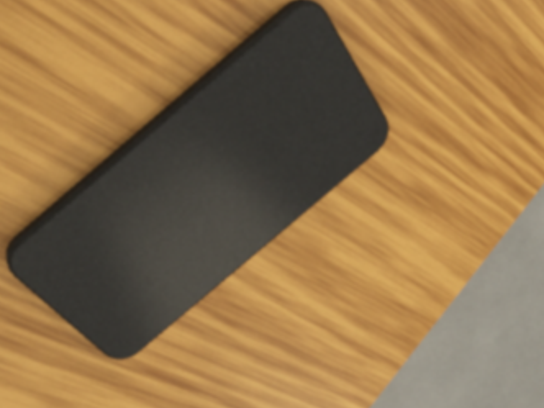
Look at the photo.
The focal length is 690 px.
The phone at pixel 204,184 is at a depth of eleven inches.
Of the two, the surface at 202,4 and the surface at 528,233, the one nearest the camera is the surface at 202,4.
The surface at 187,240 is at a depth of eleven inches.
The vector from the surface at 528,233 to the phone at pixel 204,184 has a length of eight inches.
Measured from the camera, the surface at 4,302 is eleven inches away.
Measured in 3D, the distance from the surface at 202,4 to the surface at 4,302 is five inches.
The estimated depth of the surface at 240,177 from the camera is eleven inches.
